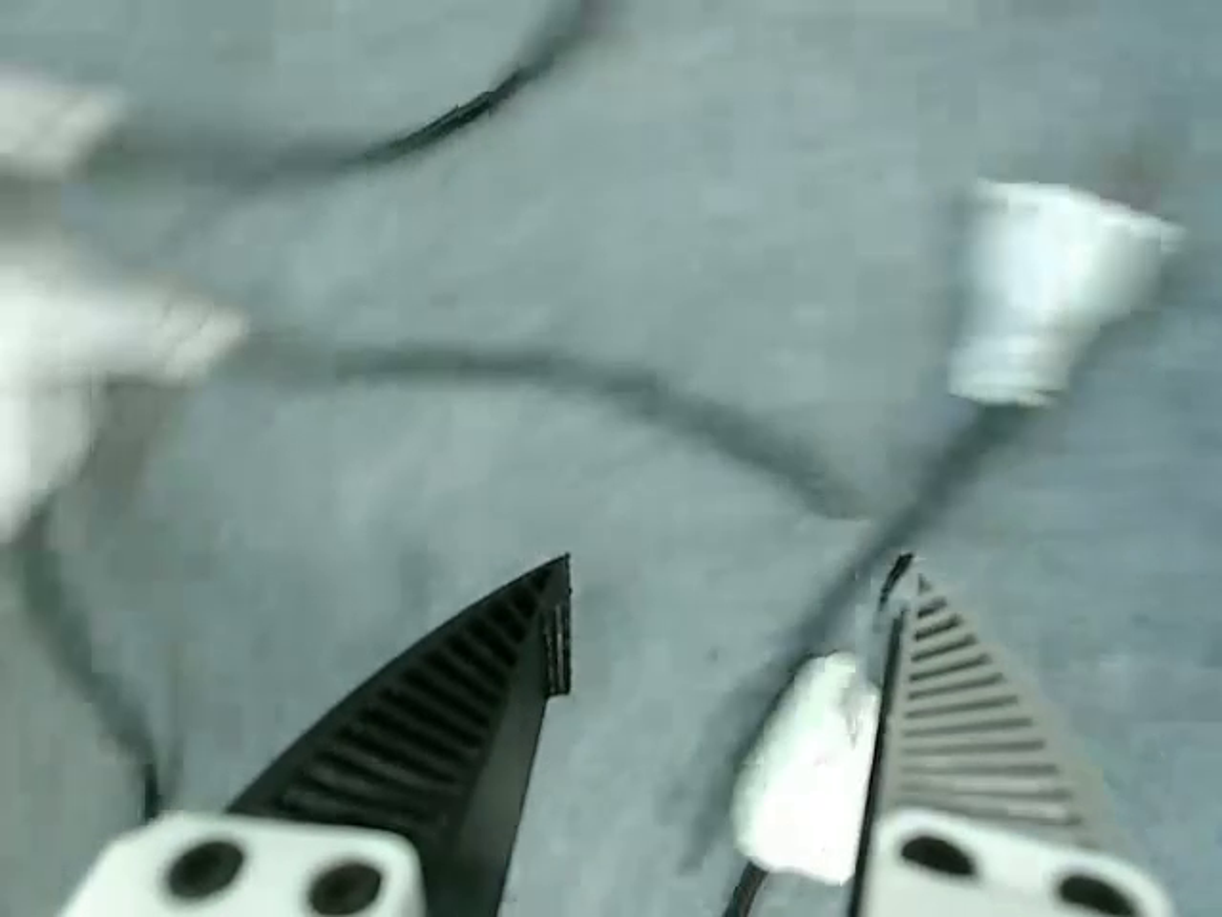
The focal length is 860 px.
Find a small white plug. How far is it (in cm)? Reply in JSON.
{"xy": [810, 768], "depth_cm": 19.4}
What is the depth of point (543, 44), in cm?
15.5
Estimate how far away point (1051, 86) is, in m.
0.149
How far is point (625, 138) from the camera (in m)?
0.159
